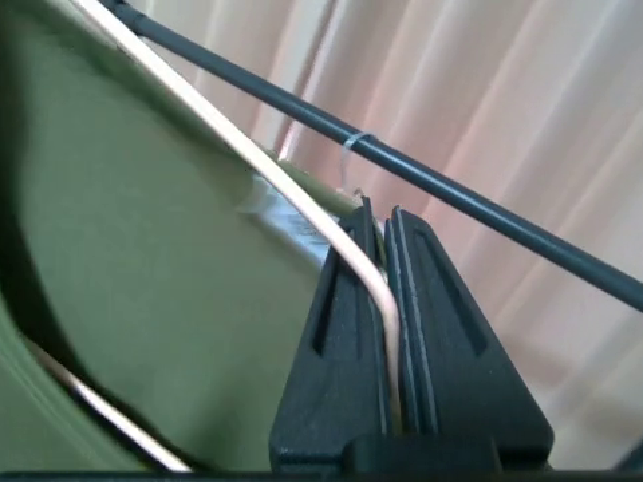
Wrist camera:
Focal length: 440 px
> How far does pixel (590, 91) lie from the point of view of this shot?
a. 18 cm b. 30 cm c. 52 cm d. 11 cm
c
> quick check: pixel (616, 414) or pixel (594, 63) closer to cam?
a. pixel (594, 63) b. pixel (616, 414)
a
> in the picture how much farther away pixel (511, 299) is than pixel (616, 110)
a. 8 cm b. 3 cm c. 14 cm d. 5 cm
c
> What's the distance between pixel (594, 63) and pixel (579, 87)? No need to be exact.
3 cm.
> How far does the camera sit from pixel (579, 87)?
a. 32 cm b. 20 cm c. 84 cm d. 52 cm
d
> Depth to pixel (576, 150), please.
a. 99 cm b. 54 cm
b
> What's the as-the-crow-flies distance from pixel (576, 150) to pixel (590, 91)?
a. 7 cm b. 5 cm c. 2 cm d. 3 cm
a
